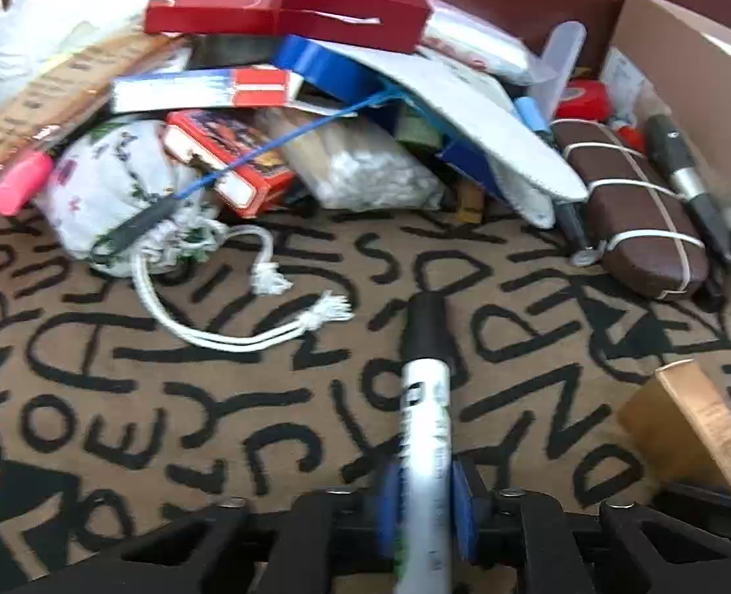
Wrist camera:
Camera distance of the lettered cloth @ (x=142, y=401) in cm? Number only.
17.3

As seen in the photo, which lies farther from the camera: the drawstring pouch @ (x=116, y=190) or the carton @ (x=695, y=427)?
drawstring pouch

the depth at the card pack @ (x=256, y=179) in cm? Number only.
20.5

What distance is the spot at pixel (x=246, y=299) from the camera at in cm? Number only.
21.1

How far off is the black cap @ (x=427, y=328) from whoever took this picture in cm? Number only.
18.4

